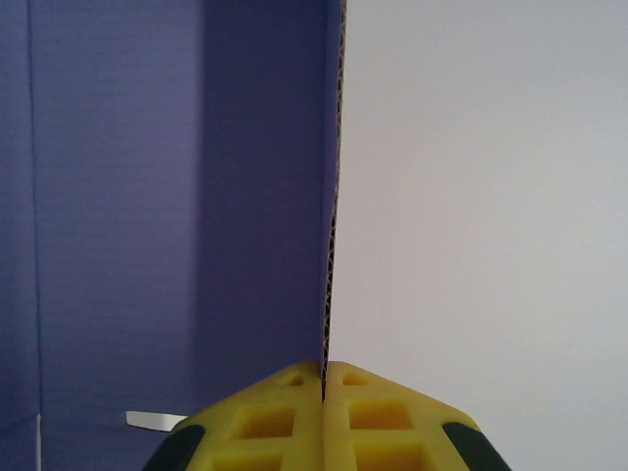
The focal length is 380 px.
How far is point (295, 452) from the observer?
5.8cm

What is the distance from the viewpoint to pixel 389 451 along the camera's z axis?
59 mm

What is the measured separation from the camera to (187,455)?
0.057m

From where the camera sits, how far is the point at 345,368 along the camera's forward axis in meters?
0.085

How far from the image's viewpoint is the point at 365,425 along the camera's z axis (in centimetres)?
7.3

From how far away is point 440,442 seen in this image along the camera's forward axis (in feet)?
0.193

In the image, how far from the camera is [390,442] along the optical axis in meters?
0.059
